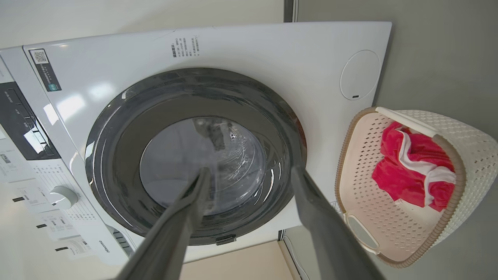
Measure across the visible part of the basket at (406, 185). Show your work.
Real size ≈ 30.6 cm
Endpoints: (375, 253), (439, 115)
Apparent size = √((439 - 375)² + (253 - 115)²) = 152 px
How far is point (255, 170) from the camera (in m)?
0.517
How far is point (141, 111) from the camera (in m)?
0.342
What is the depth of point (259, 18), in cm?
82.8
